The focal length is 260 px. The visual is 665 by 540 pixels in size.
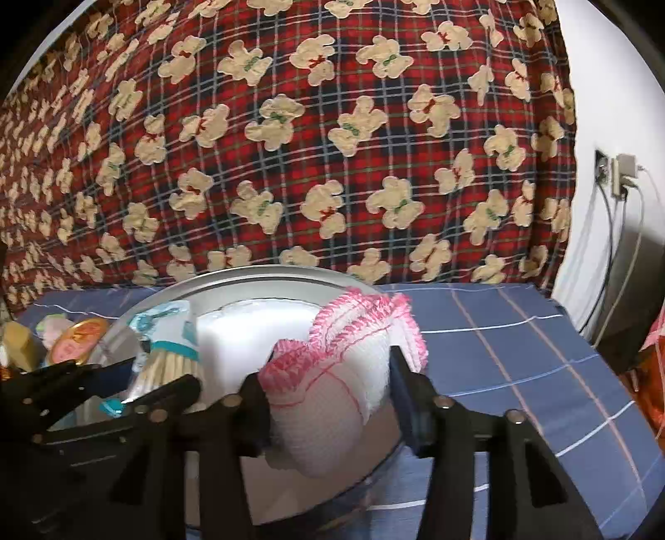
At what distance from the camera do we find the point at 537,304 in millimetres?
306

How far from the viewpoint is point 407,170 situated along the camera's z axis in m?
0.30

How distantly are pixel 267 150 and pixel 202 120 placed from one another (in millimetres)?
105

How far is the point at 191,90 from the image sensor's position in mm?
223

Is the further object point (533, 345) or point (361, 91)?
point (361, 91)

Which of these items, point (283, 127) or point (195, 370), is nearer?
point (195, 370)

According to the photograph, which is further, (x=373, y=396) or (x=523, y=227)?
(x=523, y=227)

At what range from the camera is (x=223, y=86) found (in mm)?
231

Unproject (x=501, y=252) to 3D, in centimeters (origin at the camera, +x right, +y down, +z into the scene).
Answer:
(27.1, -5.5, 35.3)

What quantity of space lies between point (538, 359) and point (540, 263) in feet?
0.70

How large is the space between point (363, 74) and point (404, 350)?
32.8cm

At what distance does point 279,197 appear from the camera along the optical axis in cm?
32.1

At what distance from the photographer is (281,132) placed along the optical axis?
0.28 meters

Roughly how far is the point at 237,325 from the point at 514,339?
1.076 feet

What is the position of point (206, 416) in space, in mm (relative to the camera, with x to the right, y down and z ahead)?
(-42, 43, 68)

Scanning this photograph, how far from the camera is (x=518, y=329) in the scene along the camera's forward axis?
0.865 feet

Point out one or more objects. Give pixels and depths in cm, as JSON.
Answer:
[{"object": "blue checked bedsheet", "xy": [519, 344], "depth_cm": 23.8}]

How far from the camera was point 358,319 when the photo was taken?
0.12m
